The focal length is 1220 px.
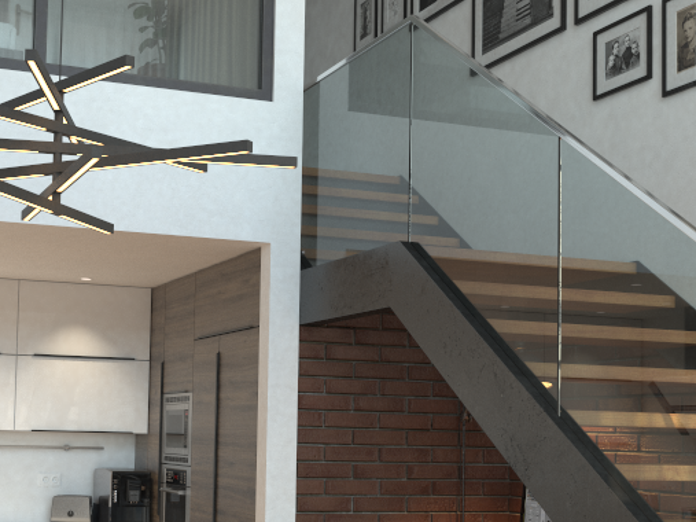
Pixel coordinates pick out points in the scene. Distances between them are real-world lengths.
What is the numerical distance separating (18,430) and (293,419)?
2.30m

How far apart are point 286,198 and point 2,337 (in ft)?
7.88

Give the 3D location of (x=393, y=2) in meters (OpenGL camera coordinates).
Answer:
(0.28, 1.65, -8.02)

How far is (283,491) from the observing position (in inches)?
230

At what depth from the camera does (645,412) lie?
3673 millimetres

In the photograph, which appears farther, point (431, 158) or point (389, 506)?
point (389, 506)

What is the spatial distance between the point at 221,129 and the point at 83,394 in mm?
2430

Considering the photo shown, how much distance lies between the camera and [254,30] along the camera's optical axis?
241 inches

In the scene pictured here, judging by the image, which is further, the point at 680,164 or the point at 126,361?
the point at 126,361

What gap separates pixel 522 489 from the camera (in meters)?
6.27

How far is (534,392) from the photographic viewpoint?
4.16 meters

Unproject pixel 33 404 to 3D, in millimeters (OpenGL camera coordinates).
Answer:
(-1957, -890, -7413)

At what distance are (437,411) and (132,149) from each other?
3.56 metres

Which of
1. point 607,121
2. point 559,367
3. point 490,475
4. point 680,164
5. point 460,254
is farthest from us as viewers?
point 490,475

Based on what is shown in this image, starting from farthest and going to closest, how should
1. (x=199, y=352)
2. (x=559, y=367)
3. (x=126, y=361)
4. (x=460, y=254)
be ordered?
(x=126, y=361), (x=199, y=352), (x=460, y=254), (x=559, y=367)

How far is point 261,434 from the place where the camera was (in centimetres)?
591

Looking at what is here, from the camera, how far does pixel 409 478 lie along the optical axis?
6156 mm

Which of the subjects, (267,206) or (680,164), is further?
(267,206)

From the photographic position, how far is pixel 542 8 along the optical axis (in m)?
6.45

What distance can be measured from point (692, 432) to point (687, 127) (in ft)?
7.31

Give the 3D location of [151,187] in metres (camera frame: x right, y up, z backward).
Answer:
(-0.93, 0.35, -5.75)

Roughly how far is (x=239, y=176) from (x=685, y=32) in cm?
210

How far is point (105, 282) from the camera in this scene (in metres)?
7.58
